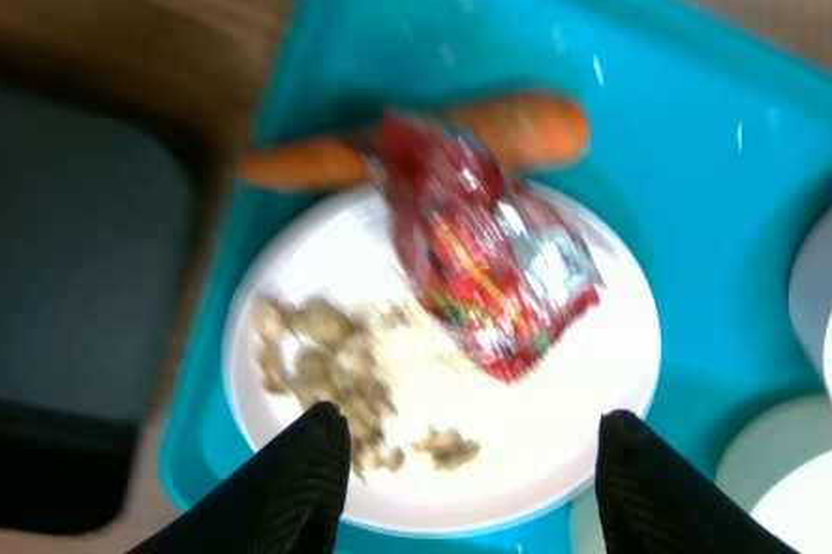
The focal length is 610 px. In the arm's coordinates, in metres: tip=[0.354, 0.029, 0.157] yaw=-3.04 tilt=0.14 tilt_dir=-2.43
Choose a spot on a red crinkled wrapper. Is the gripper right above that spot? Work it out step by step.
Red crinkled wrapper: at (483, 245)
Where the gripper would land: (436, 208)
Offset right in the image ≈ 0.015 m
Offset up in the image ≈ -0.013 m
Image right, in the arm's axes = (cos(yaw), sin(yaw)) = (cos(-3.04), sin(-3.04)) = (-0.995, -0.101)
Image up, in the arm's axes = (-sin(yaw), cos(yaw)) = (0.101, -0.995)
Move = offset right × image right + offset up × image up = 0.015 × (-0.995, -0.101) + (-0.013) × (0.101, -0.995) = (-0.016, 0.011) m
Target = tip + move = (0.354, 0.029) + (-0.016, 0.011) = (0.338, 0.040) m
Length of the move = √((-0.016)² + 0.011²) = 0.019 m
Lined up (within 0.02 m)? 0.019 < 0.02, so yes
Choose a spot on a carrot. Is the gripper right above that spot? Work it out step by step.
Carrot: at (528, 121)
Where the gripper would land: (436, 208)
Offset right in the image ≈ 0.034 m
Offset up in the image ≈ 0.019 m
Image right, in the arm's axes = (cos(yaw), sin(yaw)) = (cos(-3.04), sin(-3.04)) = (-0.995, -0.101)
Image up, in the arm's axes = (-sin(yaw), cos(yaw)) = (0.101, -0.995)
Move = offset right × image right + offset up × image up = 0.034 × (-0.995, -0.101) + 0.019 × (0.101, -0.995) = (-0.032, -0.022) m
Target = tip + move = (0.354, 0.029) + (-0.032, -0.022) = (0.322, 0.007) m
Length of the move = √((-0.032)² + (-0.022)²) = 0.039 m
Lined up (within 0.02 m)? 0.039 ≥ 0.02, so no
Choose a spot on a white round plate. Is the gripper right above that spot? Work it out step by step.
White round plate: at (620, 357)
Where the gripper would land: (436, 208)
Offset right in the image ≈ 0.085 m
Offset up in the image ≈ -0.095 m
Image right, in the arm's axes = (cos(yaw), sin(yaw)) = (cos(-3.04), sin(-3.04)) = (-0.995, -0.101)
Image up, in the arm's axes = (-sin(yaw), cos(yaw)) = (0.101, -0.995)
Move = offset right × image right + offset up × image up = 0.085 × (-0.995, -0.101) + (-0.095) × (0.101, -0.995) = (-0.094, 0.086) m
Target = tip + move = (0.354, 0.029) + (-0.094, 0.086) = (0.260, 0.115) m
Length of the move = √((-0.094)² + 0.086²) = 0.127 m
Lined up (within 0.02 m)? 0.127 ≥ 0.02, so no
